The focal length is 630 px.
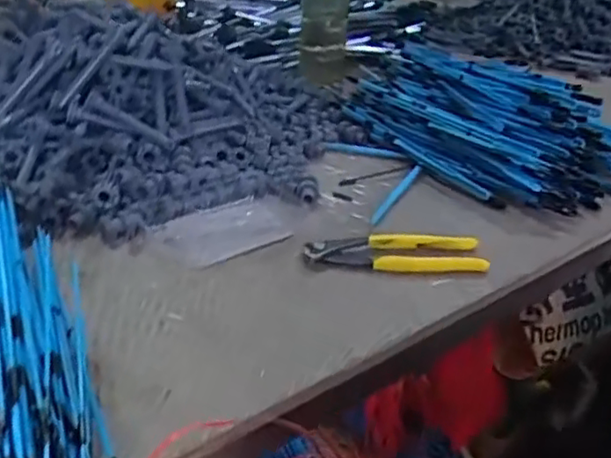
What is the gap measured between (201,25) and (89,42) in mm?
408

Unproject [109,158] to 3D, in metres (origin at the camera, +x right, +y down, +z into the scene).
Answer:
(-0.193, -0.070, 0.632)

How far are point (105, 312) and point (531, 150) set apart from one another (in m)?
0.456

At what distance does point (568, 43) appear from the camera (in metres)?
1.112

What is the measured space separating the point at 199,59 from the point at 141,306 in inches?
13.60

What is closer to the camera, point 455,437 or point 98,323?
point 98,323

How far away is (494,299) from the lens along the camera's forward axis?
0.562 meters

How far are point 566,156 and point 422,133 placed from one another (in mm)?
162

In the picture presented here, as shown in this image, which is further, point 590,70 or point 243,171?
point 590,70

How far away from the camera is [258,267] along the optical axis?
0.552 metres

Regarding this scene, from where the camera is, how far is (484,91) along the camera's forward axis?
2.414 ft

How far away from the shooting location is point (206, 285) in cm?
53.5

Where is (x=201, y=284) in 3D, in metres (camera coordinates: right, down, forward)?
(-0.087, 0.047, 0.536)

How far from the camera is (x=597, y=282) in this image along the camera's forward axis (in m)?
0.874

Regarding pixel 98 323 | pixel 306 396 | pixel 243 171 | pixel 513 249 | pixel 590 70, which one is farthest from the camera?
pixel 590 70

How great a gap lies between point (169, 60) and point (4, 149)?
0.192m

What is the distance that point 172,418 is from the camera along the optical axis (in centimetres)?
41.8

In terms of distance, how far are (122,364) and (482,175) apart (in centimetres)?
42.1

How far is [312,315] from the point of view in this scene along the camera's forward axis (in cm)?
51.3

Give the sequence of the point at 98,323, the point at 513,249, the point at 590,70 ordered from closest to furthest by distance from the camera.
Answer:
the point at 98,323, the point at 513,249, the point at 590,70

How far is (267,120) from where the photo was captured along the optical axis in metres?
0.740

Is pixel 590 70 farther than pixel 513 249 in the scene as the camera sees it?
Yes

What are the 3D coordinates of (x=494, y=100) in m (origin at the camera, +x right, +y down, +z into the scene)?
(0.218, -0.148, 0.723)
